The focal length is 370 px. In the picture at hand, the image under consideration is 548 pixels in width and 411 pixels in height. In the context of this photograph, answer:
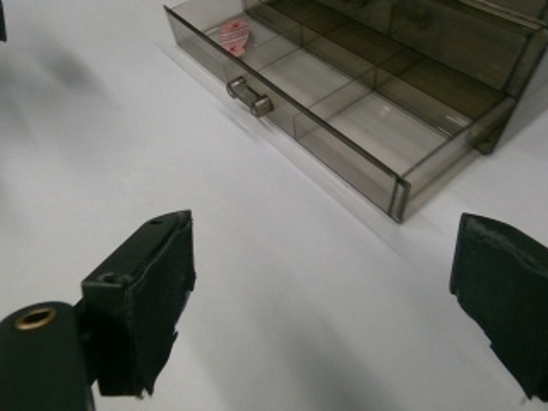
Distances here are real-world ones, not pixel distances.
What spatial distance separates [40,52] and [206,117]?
178 millimetres

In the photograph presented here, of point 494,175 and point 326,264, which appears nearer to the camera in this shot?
point 326,264

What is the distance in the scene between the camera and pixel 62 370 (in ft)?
0.166

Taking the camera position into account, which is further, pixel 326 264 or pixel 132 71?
pixel 132 71

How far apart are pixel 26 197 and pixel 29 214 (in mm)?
14

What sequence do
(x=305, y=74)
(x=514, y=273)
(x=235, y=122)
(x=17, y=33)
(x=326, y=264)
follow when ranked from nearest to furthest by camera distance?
(x=514, y=273) → (x=326, y=264) → (x=235, y=122) → (x=305, y=74) → (x=17, y=33)

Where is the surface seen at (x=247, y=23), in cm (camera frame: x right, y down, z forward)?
(-2.2, -15.0, 30.5)

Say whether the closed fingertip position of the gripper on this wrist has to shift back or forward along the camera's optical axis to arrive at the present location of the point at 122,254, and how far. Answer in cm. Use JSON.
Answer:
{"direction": "back", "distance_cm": 3.8}

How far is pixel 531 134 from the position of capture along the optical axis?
206 mm

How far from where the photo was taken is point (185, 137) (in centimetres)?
23.0

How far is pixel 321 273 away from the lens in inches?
6.57

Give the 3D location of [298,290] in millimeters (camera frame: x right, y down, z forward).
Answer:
(11, 37, 163)

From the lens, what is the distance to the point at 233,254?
0.581 feet

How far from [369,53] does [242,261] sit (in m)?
0.179

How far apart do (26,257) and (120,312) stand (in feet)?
0.515

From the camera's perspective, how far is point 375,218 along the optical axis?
18.2 cm

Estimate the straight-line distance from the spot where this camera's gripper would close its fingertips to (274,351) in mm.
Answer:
65

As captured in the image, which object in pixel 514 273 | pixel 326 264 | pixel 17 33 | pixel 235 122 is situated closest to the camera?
pixel 514 273

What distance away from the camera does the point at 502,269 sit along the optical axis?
77 millimetres

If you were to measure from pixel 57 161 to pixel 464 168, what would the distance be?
0.771ft

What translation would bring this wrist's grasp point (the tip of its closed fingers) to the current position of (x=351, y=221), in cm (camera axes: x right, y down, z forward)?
(2.6, 0.2, 7.0)

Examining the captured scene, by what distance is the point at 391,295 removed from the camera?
15.8cm

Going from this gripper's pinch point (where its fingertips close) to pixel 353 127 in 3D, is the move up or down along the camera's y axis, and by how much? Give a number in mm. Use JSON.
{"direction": "up", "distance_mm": 53}

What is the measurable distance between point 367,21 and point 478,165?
149 millimetres

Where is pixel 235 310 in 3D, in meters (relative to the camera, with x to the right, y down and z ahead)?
(-0.016, 0.045, 0.160)

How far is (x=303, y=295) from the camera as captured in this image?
161 mm

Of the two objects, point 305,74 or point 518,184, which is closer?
point 518,184
